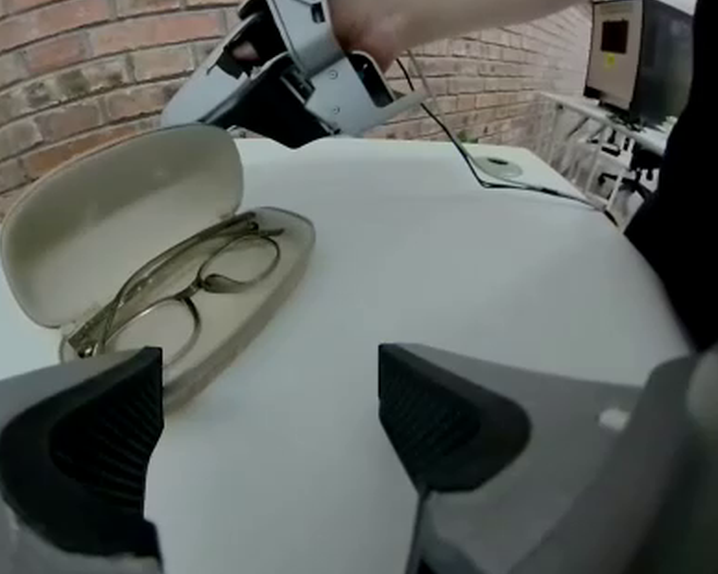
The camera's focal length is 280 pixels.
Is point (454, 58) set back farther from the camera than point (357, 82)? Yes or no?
Yes
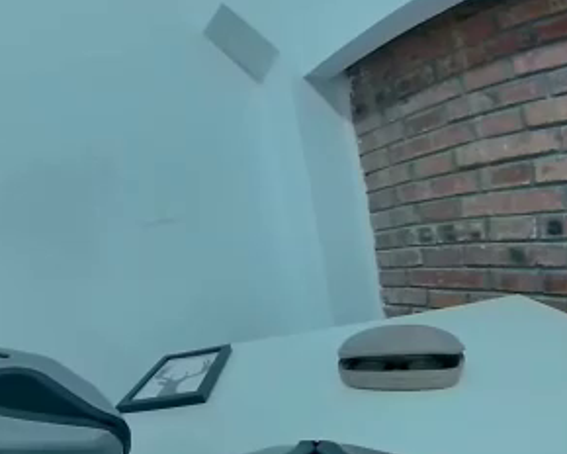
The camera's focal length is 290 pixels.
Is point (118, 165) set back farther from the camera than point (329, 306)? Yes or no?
No
